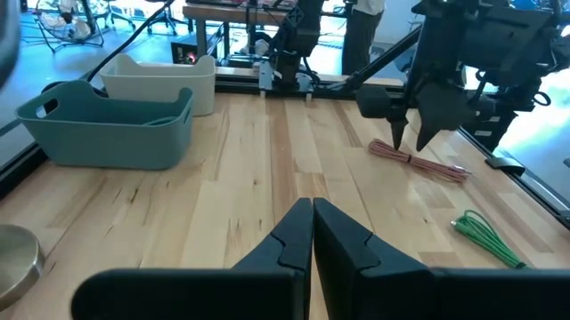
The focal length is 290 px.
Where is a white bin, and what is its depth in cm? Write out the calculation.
Position in the image: (135, 81)
Edge pixels: (104, 84), (214, 85)
Span in pixels = √((214 − 104)² + (85 − 84)²) = 110 px
Physical span ≈ 18.0 cm
Distance = focal length × physical span ÷ span in pixels = 290 × 18.0 ÷ 110 = 47.5 cm
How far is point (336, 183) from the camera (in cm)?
43.2
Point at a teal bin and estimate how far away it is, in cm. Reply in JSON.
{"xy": [100, 132], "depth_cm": 36.0}
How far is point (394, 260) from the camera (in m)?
0.060
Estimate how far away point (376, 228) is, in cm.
36.4
